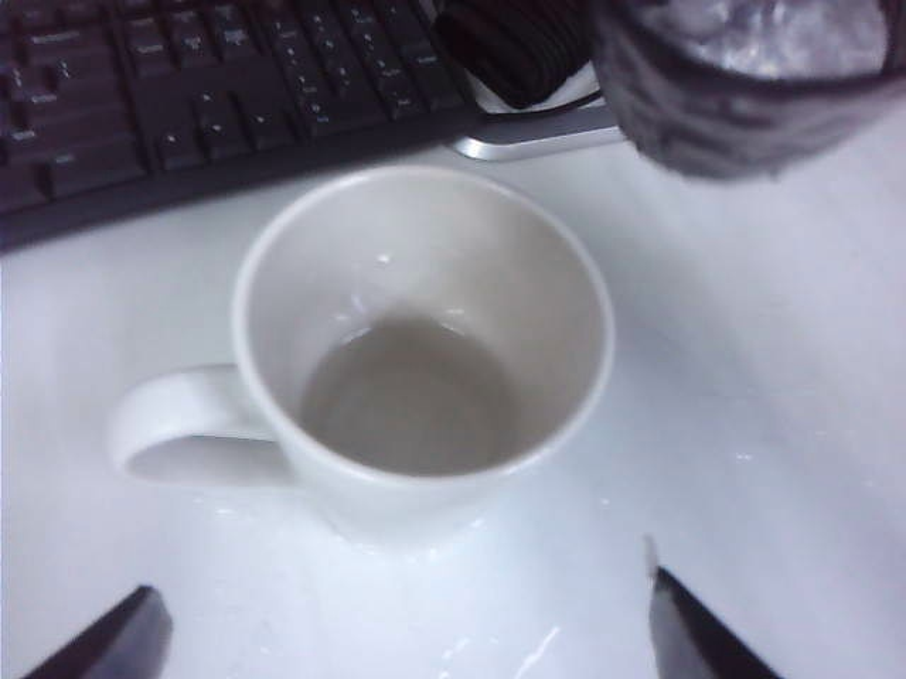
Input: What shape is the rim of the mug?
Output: The rim of the mug is round.
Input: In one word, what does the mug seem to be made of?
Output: Ceramic
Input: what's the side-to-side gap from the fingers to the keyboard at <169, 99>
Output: 0.124 metres to the left
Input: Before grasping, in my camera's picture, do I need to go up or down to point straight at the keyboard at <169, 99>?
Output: up
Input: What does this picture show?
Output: A white mug stands on a shiny white surface near a dark keyboard, with a dark, blurry object at the top right and dark gripper tips at the bottom edge.
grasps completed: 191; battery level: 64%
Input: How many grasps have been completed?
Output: 191 grasps have been completed.
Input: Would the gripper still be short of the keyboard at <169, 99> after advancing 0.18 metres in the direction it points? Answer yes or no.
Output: yes
